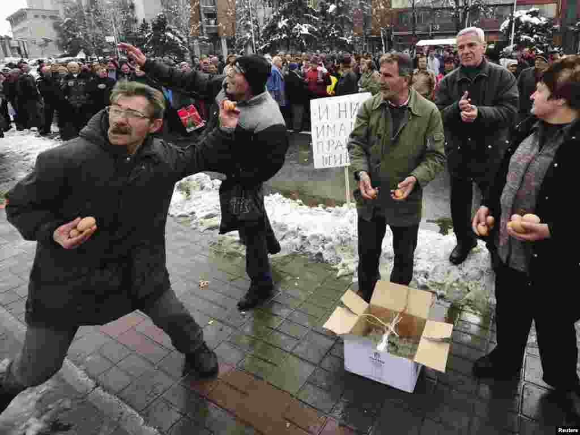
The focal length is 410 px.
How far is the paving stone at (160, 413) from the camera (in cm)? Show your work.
Edge pixels: (143, 410), (179, 419)
Actual size ≈ 25.5 cm
Size in the image = √((179 − 143)² + (419 − 410)²) = 37 px
Distance from the camera = focal length × actual size ÷ size in the image = 410 × 25.5 ÷ 37 = 282.6 cm
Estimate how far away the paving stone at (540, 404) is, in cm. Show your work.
Edge pixels: (521, 413), (565, 413)
Actual size ≈ 29.1 cm
Size in the image = 565 − 521 = 44 px
Distance from the camera = focal length × actual size ÷ size in the image = 410 × 29.1 ÷ 44 = 271.2 cm
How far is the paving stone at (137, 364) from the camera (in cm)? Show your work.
Edge pixels: (112, 358), (157, 374)
Actual size ≈ 38.1 cm
Size in the image = √((157 − 112)² + (374 − 358)²) = 48 px
Distance from the camera = focal length × actual size ÷ size in the image = 410 × 38.1 ÷ 48 = 325.4 cm
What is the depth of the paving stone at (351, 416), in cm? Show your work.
Edge pixels: (332, 413), (375, 413)
Actual size ≈ 28.6 cm
Size in the image = 375 − 332 = 43 px
Distance from the camera = focal length × actual size ÷ size in the image = 410 × 28.6 ÷ 43 = 272.7 cm
